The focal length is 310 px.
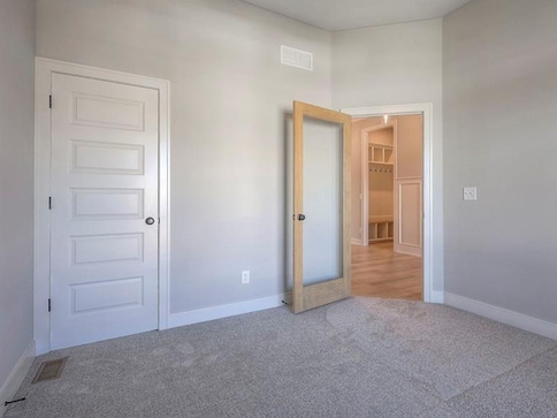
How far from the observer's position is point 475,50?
2.81 meters

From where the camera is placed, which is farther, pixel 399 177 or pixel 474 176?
pixel 399 177

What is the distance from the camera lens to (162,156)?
107 inches

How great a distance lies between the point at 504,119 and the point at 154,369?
3.37m

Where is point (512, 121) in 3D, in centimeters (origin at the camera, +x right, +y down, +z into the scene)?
(203, -76, 253)

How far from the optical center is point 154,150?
2.70 metres

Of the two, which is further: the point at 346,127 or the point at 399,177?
the point at 399,177

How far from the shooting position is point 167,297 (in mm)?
2745

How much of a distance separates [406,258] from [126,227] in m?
4.65

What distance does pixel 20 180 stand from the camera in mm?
2103

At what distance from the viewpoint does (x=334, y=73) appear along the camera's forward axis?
3.53 meters

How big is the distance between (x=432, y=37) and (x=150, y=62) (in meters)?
2.78

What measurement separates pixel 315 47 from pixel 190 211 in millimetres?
2255

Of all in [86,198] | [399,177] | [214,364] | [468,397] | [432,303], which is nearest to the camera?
[468,397]

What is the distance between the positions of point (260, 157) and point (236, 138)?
30cm

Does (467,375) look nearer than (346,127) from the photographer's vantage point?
Yes

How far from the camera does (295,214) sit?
2940 millimetres

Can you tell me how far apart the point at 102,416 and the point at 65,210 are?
1476mm

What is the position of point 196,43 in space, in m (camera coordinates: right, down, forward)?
(-0.72, -1.48, 2.86)

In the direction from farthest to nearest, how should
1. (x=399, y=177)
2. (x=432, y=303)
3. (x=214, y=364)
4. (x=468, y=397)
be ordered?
1. (x=399, y=177)
2. (x=432, y=303)
3. (x=214, y=364)
4. (x=468, y=397)

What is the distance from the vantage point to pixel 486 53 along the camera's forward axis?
2725mm

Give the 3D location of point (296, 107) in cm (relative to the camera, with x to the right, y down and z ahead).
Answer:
(18, -96, 295)

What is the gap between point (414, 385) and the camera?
5.79 ft
